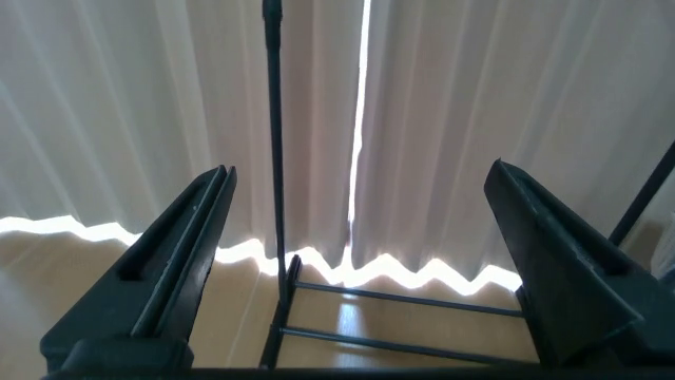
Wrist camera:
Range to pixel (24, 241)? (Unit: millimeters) 1222
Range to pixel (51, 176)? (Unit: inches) 43.9
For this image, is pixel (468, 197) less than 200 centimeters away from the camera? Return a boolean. true
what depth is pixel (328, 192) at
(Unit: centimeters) 100.2
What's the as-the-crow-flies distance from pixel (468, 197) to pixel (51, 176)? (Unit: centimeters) 131.6
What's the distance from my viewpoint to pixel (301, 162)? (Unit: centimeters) 97.8
